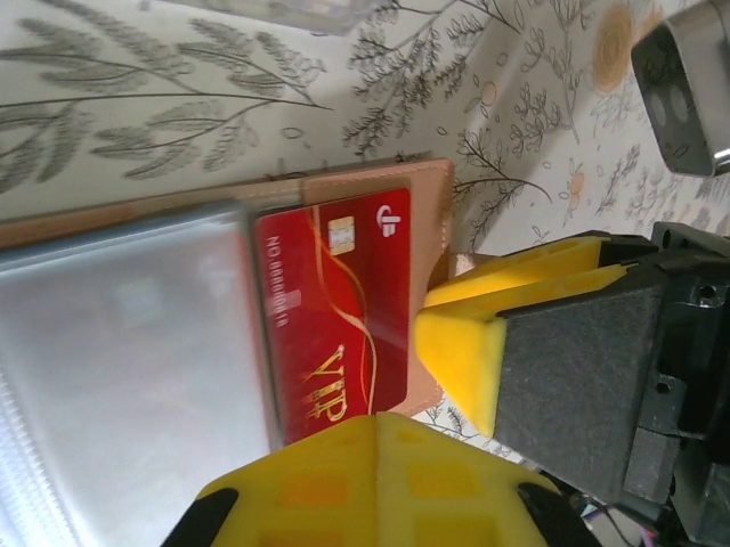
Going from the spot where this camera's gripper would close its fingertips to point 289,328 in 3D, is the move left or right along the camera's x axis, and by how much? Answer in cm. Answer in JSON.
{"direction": "left", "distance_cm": 2.5}

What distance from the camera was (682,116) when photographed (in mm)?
121

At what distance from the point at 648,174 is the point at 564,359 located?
0.809 feet

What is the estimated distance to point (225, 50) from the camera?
0.106 meters

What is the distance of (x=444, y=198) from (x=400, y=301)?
0.129 ft

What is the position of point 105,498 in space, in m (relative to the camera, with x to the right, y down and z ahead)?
(-0.065, 0.055, 0.108)

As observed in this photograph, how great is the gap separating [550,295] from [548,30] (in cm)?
12.7

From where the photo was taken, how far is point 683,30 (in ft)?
0.355

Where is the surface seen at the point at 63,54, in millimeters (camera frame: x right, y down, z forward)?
(-61, -44, 88)

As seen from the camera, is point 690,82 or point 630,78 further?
point 630,78

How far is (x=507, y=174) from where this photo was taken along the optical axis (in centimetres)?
19.3

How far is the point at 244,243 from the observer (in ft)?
0.361

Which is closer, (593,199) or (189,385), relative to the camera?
(189,385)

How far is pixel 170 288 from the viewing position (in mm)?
101

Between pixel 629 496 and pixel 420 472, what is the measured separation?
0.083m

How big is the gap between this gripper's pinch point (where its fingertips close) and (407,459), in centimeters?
2.4

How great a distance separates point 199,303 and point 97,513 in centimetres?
5.8

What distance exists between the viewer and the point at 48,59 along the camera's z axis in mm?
87

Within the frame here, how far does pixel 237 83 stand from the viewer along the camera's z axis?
111 millimetres

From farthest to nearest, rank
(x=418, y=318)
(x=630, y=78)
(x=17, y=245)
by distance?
(x=630, y=78)
(x=418, y=318)
(x=17, y=245)

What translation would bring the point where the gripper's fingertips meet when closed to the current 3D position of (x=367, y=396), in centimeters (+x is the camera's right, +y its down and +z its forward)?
(-0.2, 1.0, 6.7)

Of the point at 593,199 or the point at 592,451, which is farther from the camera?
the point at 593,199

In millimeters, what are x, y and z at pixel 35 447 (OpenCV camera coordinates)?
(-74, 38, 97)

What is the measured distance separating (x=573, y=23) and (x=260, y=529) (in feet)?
0.721

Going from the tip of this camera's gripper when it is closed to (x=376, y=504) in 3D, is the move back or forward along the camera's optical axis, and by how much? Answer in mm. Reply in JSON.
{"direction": "back", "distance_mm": 35}

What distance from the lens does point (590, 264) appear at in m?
0.147

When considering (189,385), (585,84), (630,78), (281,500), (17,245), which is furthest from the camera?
(630,78)
